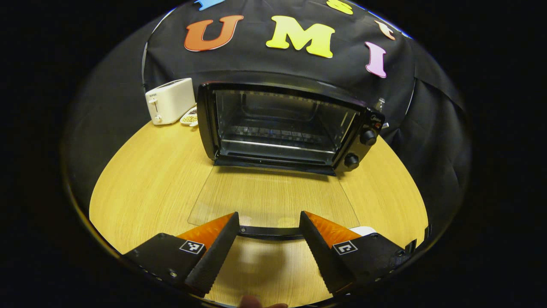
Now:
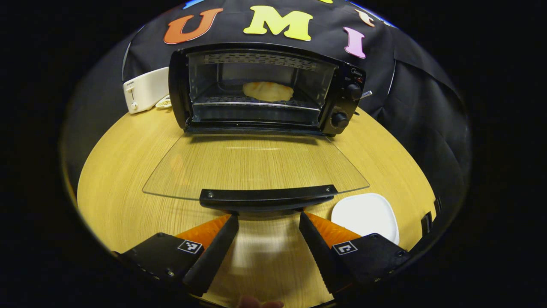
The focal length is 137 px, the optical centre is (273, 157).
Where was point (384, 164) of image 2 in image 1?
[385, 198]
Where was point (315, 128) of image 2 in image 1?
[328, 167]
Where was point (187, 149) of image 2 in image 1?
[216, 179]
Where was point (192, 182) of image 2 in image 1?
[221, 211]
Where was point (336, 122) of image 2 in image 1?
[348, 163]
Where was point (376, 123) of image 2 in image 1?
[389, 150]
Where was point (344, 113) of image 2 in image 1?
[357, 156]
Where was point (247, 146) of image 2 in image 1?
[268, 180]
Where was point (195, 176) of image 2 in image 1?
[224, 206]
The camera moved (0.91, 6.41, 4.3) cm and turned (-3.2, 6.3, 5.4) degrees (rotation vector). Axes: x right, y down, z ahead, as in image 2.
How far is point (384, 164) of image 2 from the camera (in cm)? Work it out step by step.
Match in image 1: (385, 198)
Lens distortion: too large to triangulate
Depth ≈ 25.9 cm
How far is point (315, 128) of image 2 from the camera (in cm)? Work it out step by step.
Match in image 1: (328, 167)
Lens distortion: too large to triangulate
Depth ≈ 26.1 cm
